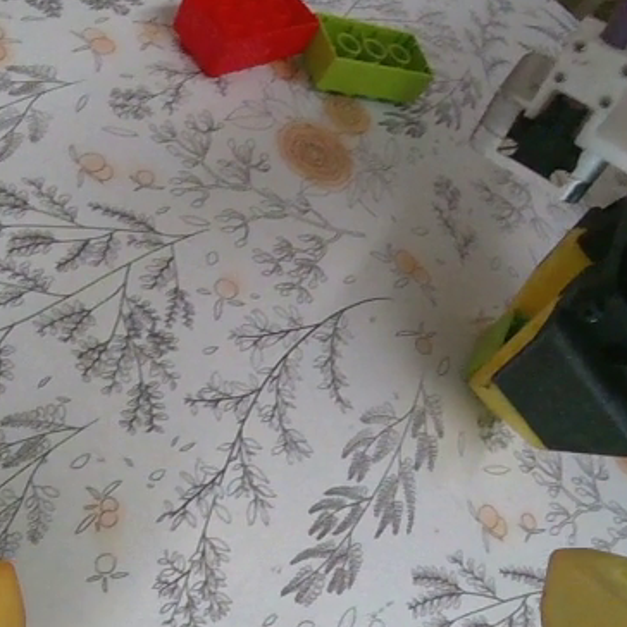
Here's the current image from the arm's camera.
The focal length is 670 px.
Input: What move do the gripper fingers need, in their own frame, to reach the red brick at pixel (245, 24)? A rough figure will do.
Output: 13mm to the left; 70mm up; 259mm forward
